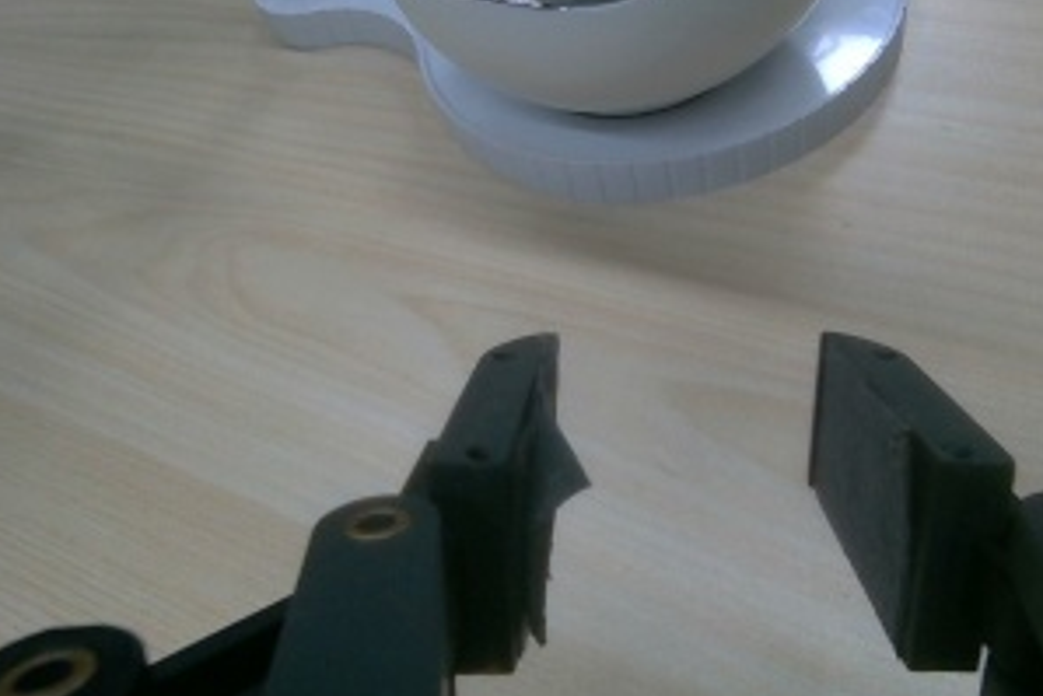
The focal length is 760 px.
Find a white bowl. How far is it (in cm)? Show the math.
Pixel: (628, 54)
Endpoints: (407, 19), (799, 19)
Size in pixels = 799 - 407 = 392 px
Physical size ~ 10.2 cm
Distance = focal length * physical size / size in pixels = 760 * 10.2 / 392 = 19.8 cm
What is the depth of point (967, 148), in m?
0.22
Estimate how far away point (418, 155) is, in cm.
25.8
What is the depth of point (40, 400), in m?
0.23
